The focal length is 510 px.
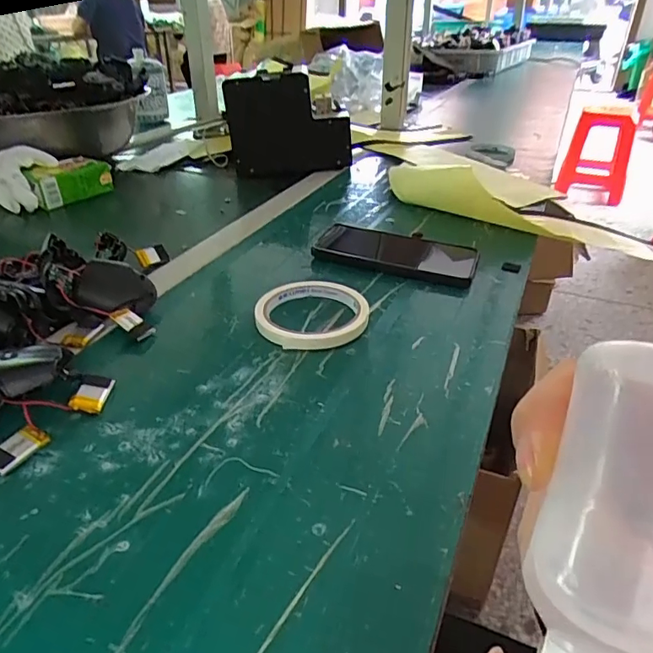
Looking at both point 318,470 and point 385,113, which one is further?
point 385,113

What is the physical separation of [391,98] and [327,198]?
0.458 metres

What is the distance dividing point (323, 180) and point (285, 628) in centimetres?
63.5

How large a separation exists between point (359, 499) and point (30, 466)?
0.193 metres

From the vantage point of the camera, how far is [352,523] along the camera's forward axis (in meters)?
0.276

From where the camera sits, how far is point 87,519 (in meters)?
0.273

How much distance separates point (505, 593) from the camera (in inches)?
40.24

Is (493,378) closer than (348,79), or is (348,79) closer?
(493,378)

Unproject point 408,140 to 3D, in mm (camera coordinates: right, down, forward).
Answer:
(163, -370, 1022)

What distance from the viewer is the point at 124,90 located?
857 mm

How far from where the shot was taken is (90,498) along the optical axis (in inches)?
11.20

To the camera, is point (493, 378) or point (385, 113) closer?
point (493, 378)

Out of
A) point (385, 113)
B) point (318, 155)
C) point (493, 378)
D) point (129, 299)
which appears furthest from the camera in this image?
point (385, 113)

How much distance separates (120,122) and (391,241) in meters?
0.577

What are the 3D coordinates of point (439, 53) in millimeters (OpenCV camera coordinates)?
(465, -1119, 2110)

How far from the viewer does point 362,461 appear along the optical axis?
12.26 inches

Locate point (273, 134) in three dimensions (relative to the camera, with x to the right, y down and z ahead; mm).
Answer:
(-81, -294, 789)

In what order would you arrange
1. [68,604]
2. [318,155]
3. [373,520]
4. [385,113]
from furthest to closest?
[385,113] → [318,155] → [373,520] → [68,604]

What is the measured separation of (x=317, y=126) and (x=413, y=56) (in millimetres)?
1346

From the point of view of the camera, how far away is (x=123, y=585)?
0.797 feet

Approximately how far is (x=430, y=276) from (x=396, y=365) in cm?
14.8

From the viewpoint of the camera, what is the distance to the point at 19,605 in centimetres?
23.4

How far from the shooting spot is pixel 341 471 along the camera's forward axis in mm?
305
